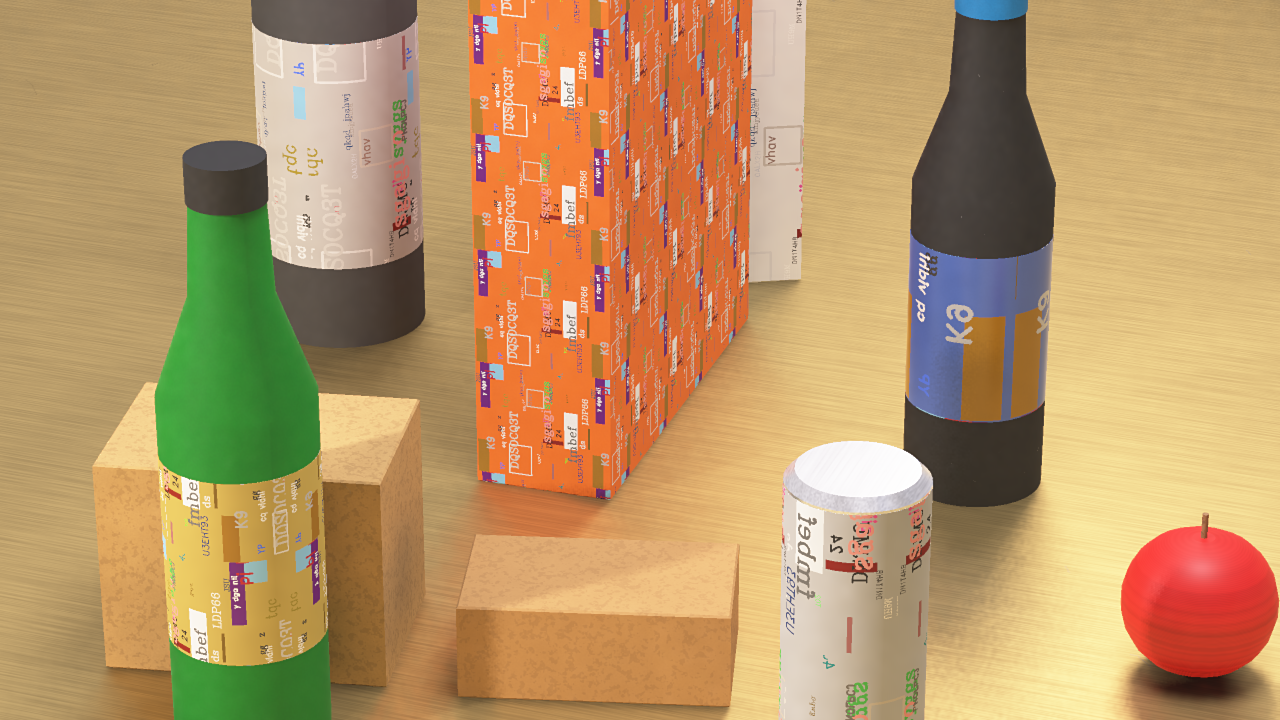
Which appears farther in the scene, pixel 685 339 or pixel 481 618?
pixel 685 339

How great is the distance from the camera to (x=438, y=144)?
6.416 feet

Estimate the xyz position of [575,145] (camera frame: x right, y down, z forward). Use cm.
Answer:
(-2.7, -8.8, 150.9)

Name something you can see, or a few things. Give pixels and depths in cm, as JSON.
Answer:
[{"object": "box", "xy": [598, 620], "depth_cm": 140.0}]

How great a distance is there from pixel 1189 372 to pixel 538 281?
33.4 cm

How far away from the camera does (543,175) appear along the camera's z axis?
1.519 meters

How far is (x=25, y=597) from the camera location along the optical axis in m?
1.493

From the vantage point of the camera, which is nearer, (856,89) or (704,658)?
(704,658)

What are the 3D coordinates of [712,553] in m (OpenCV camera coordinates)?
(0.028, 0.076, 1.442)

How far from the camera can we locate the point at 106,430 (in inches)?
64.40

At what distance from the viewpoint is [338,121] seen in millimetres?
1670

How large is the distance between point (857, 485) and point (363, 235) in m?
0.469

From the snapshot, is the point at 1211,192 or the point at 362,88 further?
the point at 1211,192

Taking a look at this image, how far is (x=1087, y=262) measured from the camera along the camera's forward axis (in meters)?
1.809

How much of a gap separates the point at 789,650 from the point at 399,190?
456 millimetres

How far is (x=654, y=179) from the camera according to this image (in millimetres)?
1571

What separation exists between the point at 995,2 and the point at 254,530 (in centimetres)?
38.3

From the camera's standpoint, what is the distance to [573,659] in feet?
4.618
